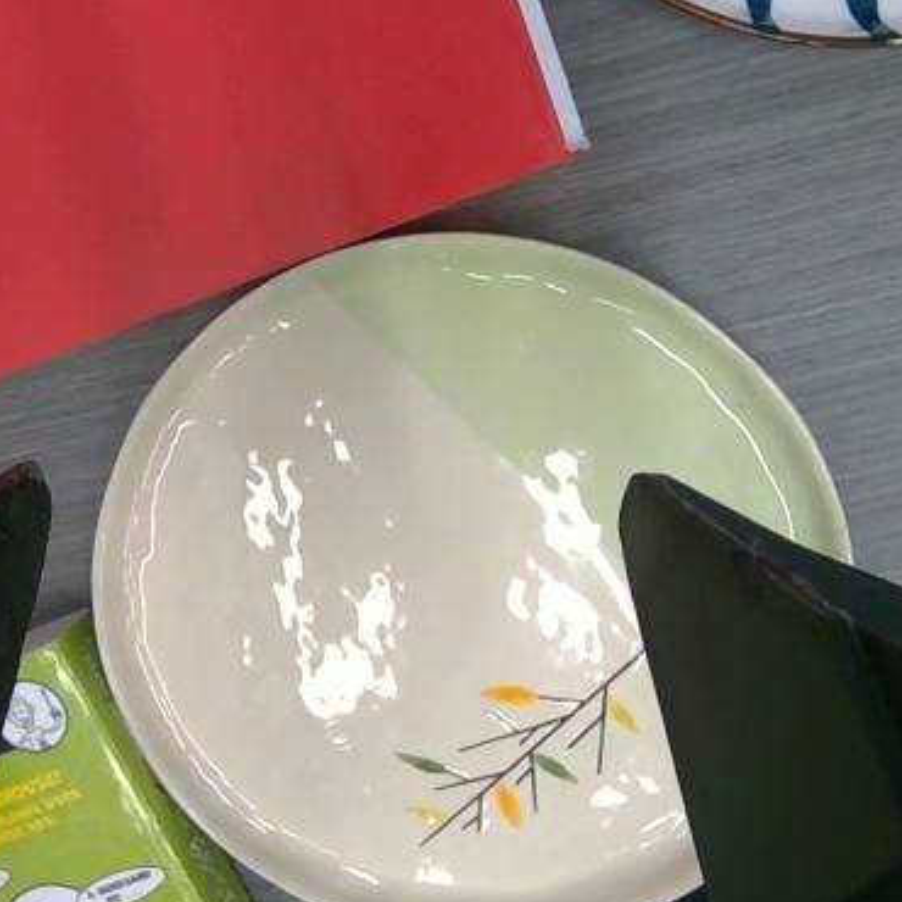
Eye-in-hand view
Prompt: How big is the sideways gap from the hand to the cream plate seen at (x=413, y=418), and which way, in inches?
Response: 0.7 in right.

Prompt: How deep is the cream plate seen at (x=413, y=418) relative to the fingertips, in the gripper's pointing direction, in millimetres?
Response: 78 mm.

